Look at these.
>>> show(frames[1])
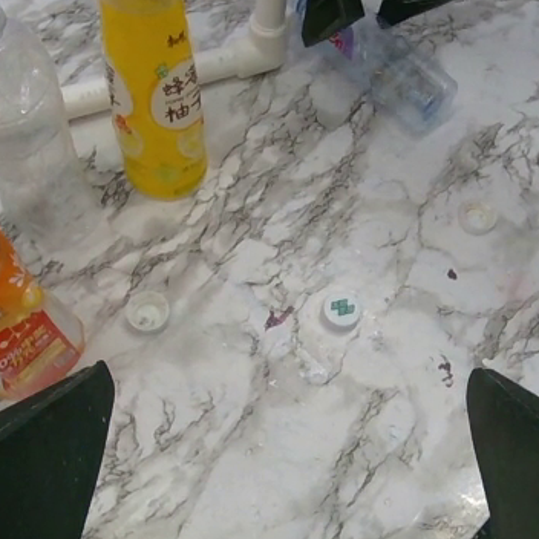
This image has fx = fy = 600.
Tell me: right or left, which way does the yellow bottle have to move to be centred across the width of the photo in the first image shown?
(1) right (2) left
(1)

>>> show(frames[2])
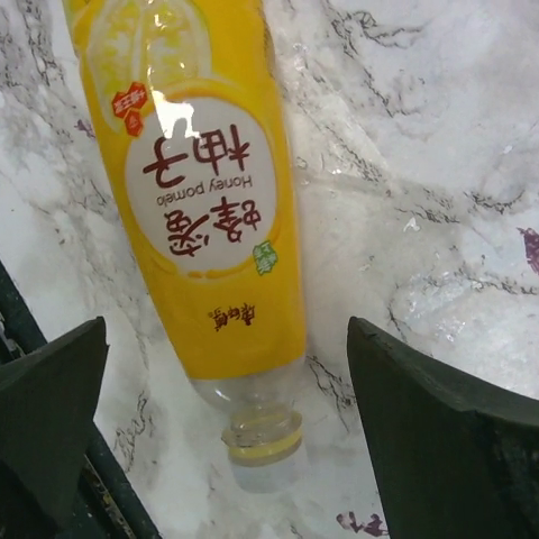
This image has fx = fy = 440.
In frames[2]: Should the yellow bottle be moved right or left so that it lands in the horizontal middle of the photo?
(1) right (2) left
(1)

